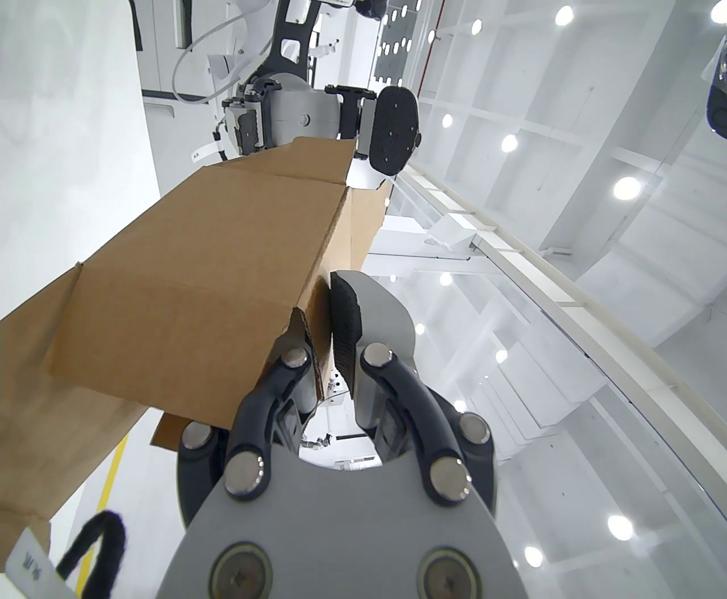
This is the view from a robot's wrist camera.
Compared with the surface at x=635, y=173, is the surface at x=539, y=193 closer to the camera? Answer: nope
Which is the closer of the two, the surface at x=632, y=185 or the surface at x=471, y=188? Answer: the surface at x=632, y=185
Work out how far the surface at x=95, y=498 is from the camera's viewpoint. Answer: 4.5 feet
Which is the closer of the two, the surface at x=125, y=357 or the surface at x=170, y=540? Answer: the surface at x=125, y=357
Distance between the surface at x=95, y=498 and the surface at x=170, y=540 please Answer: 5.0 feet
I need the actual distance from the surface at x=125, y=357 to the surface at x=471, y=188, not the on-screen one. Answer: 22.8 feet
